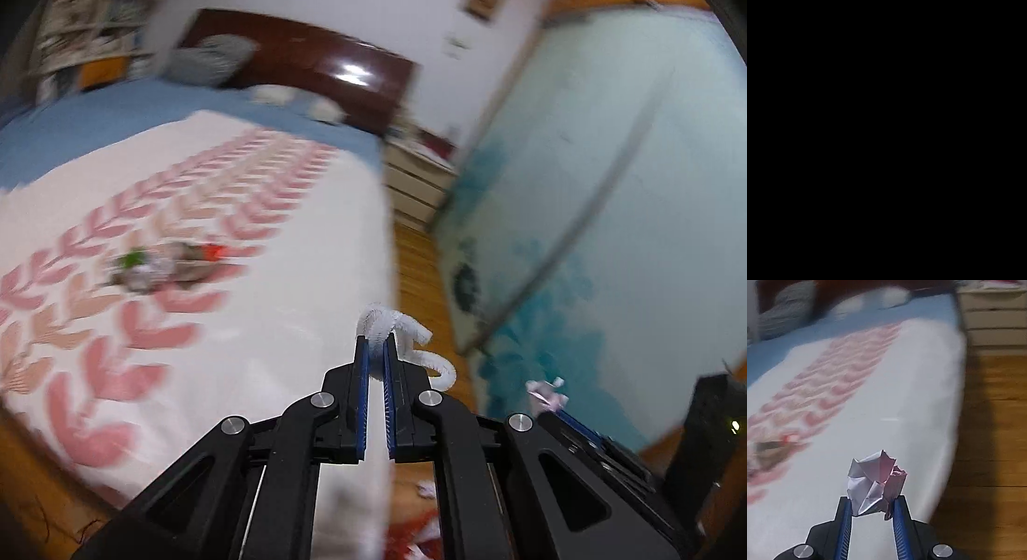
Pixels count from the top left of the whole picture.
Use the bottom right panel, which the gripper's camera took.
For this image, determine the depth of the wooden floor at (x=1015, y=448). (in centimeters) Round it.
Roughly 99 centimeters.
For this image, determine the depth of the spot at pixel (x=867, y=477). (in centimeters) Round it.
Roughly 13 centimeters.
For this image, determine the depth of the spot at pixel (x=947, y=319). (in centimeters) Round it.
Roughly 110 centimeters.
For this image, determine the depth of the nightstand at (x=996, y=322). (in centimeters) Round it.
Roughly 157 centimeters.
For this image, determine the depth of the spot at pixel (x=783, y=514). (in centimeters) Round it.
Roughly 32 centimeters.
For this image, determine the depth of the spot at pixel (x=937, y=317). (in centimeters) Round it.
Roughly 113 centimeters.
